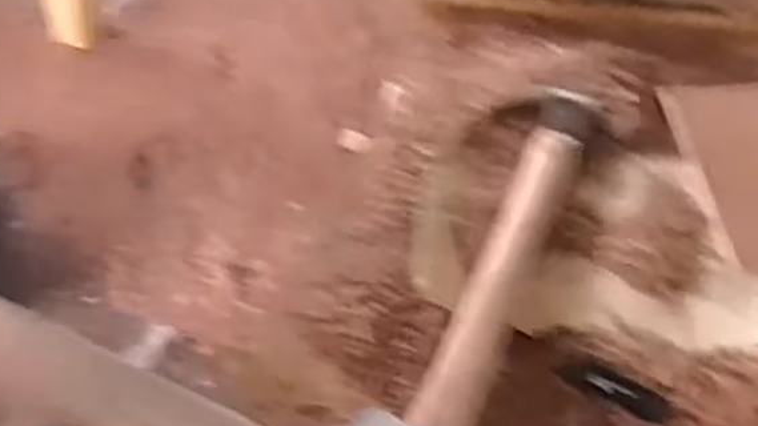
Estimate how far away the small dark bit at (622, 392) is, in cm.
73.8
